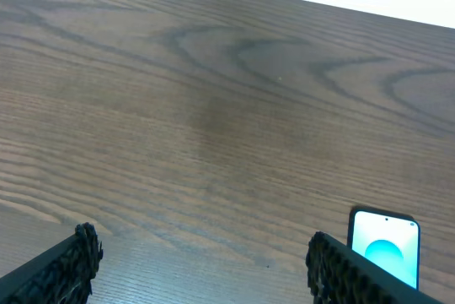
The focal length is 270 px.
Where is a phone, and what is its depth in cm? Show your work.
Position in the image: (383, 232)
Edge pixels: (348, 238), (419, 253)
Size in pixels = √((419 − 348)² + (253 − 238)²) = 73 px
Actual size ≈ 7.7 cm
Depth = focal length × actual size ÷ size in pixels = 270 × 7.7 ÷ 73 = 28.5 cm
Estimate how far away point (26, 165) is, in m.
0.32
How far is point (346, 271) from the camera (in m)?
0.07
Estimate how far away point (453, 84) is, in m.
0.35
